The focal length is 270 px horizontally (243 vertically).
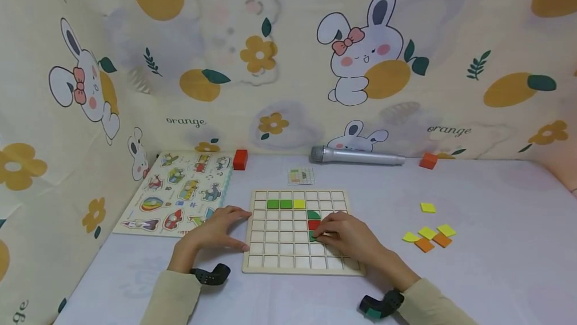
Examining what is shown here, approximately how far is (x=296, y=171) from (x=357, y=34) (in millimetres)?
363

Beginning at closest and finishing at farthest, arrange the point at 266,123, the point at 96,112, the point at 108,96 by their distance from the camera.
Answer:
the point at 96,112 < the point at 108,96 < the point at 266,123

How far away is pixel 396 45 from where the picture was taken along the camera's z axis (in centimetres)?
49.5

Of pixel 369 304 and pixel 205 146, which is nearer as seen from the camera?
pixel 369 304

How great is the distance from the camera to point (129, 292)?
18.28 inches

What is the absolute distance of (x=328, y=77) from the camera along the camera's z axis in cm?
55.1

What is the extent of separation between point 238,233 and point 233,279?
0.109m

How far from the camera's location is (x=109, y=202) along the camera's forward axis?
0.522 meters

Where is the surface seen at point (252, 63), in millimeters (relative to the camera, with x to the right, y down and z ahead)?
(-68, -210, 521)

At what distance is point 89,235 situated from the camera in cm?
47.1

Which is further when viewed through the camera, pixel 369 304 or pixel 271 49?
pixel 271 49

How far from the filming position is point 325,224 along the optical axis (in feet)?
1.682

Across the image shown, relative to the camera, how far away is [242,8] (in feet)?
1.457

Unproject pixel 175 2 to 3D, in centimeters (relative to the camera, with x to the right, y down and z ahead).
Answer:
(-18.1, -28.6, 42.9)

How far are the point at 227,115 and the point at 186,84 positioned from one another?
11.9 centimetres

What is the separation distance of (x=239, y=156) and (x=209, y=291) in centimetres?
36.8

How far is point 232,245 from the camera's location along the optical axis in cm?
50.5

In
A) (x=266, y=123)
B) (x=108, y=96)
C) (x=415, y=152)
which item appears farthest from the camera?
(x=415, y=152)

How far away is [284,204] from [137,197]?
0.349 metres

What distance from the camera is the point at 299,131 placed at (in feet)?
2.237

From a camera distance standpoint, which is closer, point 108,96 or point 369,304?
point 369,304

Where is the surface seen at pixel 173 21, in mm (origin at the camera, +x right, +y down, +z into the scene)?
(-198, -269, 459)

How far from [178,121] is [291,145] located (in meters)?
0.292
